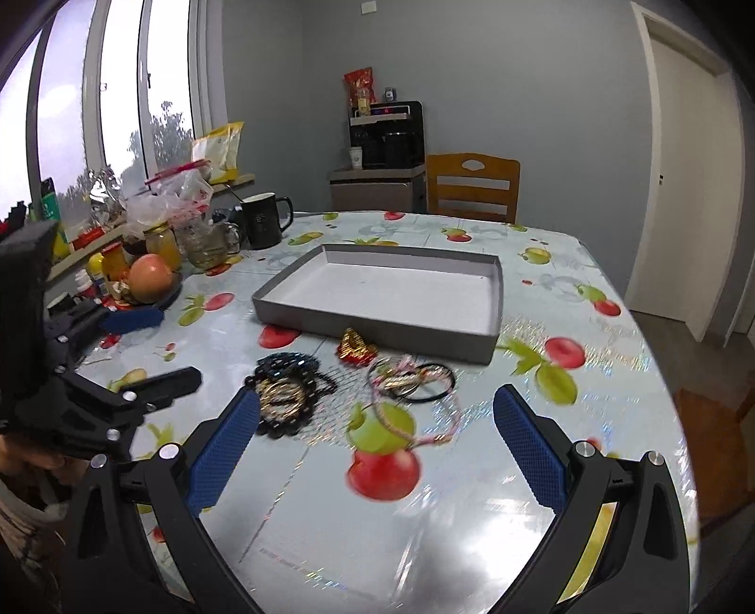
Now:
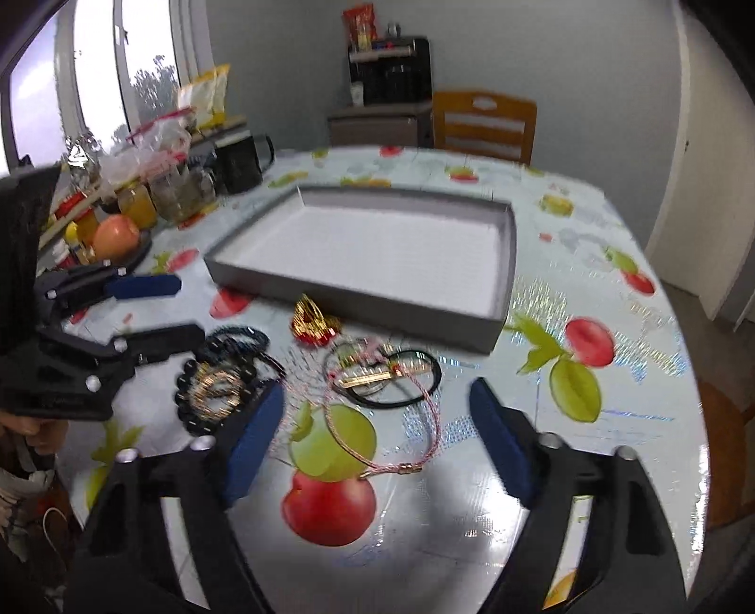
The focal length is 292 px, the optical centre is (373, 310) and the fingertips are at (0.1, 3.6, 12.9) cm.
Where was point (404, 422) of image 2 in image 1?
[433, 411]
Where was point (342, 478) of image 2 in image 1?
[393, 451]
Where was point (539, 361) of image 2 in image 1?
[525, 367]
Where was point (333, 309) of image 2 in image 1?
[369, 338]
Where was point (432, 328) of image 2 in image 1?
[444, 349]
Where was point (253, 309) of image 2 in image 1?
[299, 340]
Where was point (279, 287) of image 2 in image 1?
[321, 323]
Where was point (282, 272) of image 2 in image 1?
[325, 309]
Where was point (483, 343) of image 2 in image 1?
[483, 357]
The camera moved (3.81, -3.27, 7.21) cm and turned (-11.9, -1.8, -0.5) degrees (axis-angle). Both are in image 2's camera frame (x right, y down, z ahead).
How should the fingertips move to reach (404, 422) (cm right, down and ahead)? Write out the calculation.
Match in image 1: (433, 411)
Lens distortion: small
With the camera's turn undone = (433, 411) rotated by (11.9, 1.8, 0.5) degrees = (439, 348)
Disparity in y = 348 - 422 = -74 px
Pixels from centre = 348 - 310 = 38 px
Depth = (focal length * move down - pixels from centre * move ahead) / disparity = (292 * (-3.27) - 38 * 7.21) / (-74) = (-954.84 - 273.98) / (-74) = -1228.82 / (-74) = 16.6 cm
Right of the camera ~ 1.9 cm
Down from the camera ~ 6.8 cm
From the fingertips = (right, down, depth) - fingertips = (1.9, 6.8, 16.6) - (0.1, 3.6, 12.9) = (1.8, 3.2, 3.7) cm
Is that point where the fingertips would close? no
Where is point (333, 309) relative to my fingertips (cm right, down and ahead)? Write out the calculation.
Match in image 1: (369, 338)
Lens distortion: small
With the camera's turn undone = (369, 338) rotated by (11.9, 1.8, 0.5) degrees = (378, 277)
Disparity in x = 378 - 333 = 45 px
Pixels from centre = 378 - 373 = 5 px
Depth = (focal length * move right - pixels from centre * move ahead) / disparity = (292 * 3.81 - 5 * 7.21) / 45 = (1112.52 - 36.05) / 45 = 1076.47 / 45 = 23.9 cm
Right of the camera = (x - centre x) * depth / focal length = (333 - 373) * 23.9 / 292 = -3.3 cm
Down from the camera = (y - centre y) * depth / focal length = (309 - 310) * 23.9 / 292 = -0.1 cm
From the fingertips = (right, down, depth) - fingertips = (-3.3, -0.1, 23.9) - (0.1, 3.6, 12.9) = (-3.4, -3.7, 11.0) cm
Is that point where the fingertips would close? no
